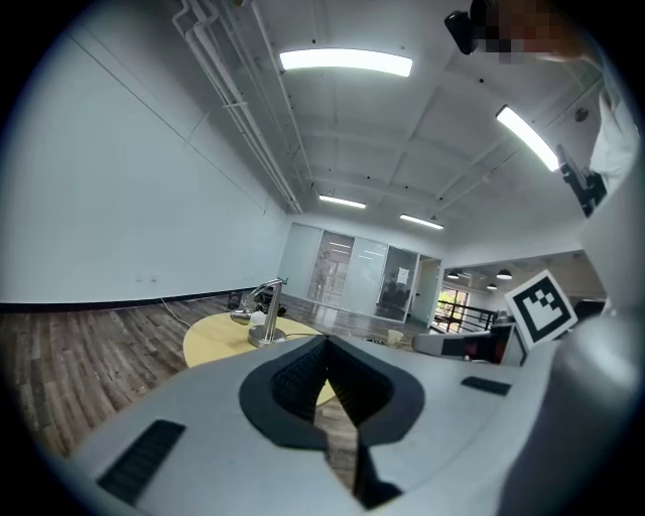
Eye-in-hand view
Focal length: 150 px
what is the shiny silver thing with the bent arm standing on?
it's standing on the yellow table.
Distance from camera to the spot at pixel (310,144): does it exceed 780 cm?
No
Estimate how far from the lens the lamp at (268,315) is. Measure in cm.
54
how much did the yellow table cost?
i can't tell the table's price from a photo.
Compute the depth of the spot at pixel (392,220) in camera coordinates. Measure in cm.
477
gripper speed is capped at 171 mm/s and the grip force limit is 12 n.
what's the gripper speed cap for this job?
the gripper speed is capped at 171 mm/s.
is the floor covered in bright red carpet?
no, the floor isn't red carpet, it's a grayish-brown wood-look floor.
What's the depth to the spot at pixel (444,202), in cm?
359
